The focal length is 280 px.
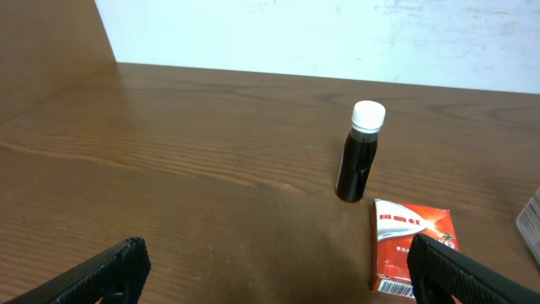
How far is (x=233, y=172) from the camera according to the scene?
1.173 ft

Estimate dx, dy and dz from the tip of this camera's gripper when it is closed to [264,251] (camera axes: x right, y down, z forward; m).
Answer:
(-0.007, 0.063, 0.173)

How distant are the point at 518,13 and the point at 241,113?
492mm

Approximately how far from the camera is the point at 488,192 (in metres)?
0.326

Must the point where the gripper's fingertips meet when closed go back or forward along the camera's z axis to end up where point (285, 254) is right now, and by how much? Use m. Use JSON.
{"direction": "forward", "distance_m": 0.170}

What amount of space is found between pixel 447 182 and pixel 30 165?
55.2 centimetres

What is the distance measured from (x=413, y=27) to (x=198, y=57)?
1.460 feet

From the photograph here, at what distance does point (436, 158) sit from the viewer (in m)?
0.376

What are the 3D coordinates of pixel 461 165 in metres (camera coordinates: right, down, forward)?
(0.253, 0.017, 0.364)

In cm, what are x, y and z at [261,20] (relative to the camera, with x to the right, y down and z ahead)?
(-2.0, -26.3, 54.5)

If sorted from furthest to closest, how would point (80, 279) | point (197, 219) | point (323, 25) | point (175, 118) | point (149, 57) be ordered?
point (149, 57) → point (323, 25) → point (175, 118) → point (197, 219) → point (80, 279)

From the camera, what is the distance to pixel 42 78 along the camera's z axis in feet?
1.691

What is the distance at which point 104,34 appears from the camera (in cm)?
63.8

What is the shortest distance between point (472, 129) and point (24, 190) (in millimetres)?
634

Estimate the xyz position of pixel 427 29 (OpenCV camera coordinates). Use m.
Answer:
(0.281, -0.224, 0.492)

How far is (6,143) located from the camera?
41.1 cm

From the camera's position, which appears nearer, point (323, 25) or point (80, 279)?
point (80, 279)

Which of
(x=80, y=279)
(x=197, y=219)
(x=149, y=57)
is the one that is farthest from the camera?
(x=149, y=57)

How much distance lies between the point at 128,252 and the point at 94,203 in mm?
286

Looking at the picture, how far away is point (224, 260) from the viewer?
261 mm

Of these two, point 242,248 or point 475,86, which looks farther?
point 475,86

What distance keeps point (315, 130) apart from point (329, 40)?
22.0cm

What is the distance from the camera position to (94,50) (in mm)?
620

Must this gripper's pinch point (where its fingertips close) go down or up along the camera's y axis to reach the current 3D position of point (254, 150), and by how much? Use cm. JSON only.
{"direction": "up", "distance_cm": 3.6}

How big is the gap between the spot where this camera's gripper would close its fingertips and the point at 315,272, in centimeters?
17.8

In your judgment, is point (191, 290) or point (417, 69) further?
point (417, 69)

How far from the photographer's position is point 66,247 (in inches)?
10.69
